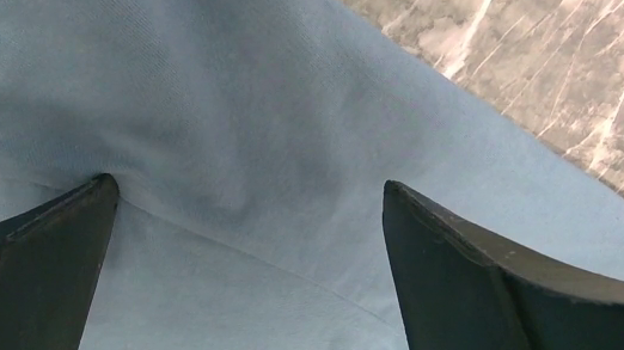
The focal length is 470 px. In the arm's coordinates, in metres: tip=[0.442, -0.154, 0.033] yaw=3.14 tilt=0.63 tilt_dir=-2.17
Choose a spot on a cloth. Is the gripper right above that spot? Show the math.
Cloth: at (84, 25)
Going straight down, the gripper lands at: (231, 169)
Gap right in the image: about -0.042 m
Gap up in the image: about 0.052 m
Image right, in the arm's axes = (cos(yaw), sin(yaw)) = (cos(3.14), sin(3.14)) = (-1.000, 0.002)
Image up, in the arm's axes = (-sin(yaw), cos(yaw)) = (-0.002, -1.000)
Move = gap right * image right + gap up * image up = -0.042 * (-1.000, 0.002) + 0.052 * (-0.002, -1.000) = (0.042, -0.052) m
New position = tip + move = (0.442, -0.154) + (0.042, -0.052) = (0.484, -0.206) m
Length of the move = sqrt(0.042^2 + (-0.052)^2) = 0.067 m
Lined up (within 0.02 m)? 0.067 >= 0.02, so no
